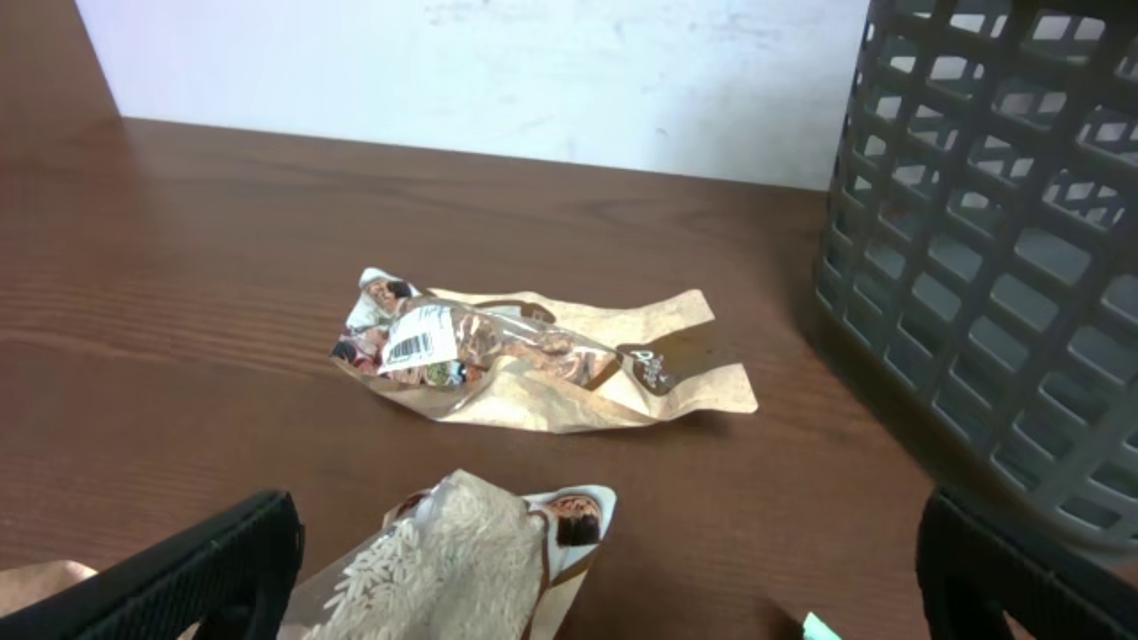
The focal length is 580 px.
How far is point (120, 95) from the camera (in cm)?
61.5
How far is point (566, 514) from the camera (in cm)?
25.3
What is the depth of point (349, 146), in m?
0.60
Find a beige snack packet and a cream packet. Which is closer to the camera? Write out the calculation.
Beige snack packet: at (523, 361), depth ≈ 30.1 cm
Cream packet: at (468, 571), depth ≈ 20.4 cm
Comparison: 20.4 < 30.1
Closer to the camera: cream packet
